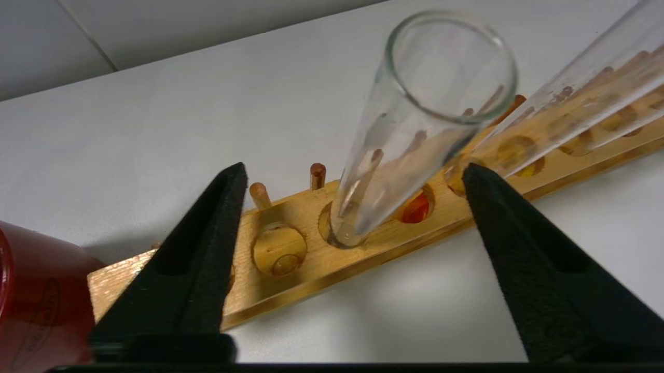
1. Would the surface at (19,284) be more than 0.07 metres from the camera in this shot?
Yes
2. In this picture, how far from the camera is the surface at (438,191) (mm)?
I'd estimate 145 millimetres.
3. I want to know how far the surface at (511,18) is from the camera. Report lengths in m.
The depth is 0.307 metres.
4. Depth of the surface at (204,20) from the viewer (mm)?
I'd estimate 270 millimetres.
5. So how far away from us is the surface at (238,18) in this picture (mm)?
Looks like 279 millimetres.
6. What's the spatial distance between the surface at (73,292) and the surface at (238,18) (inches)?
The distance is about 9.1 inches.
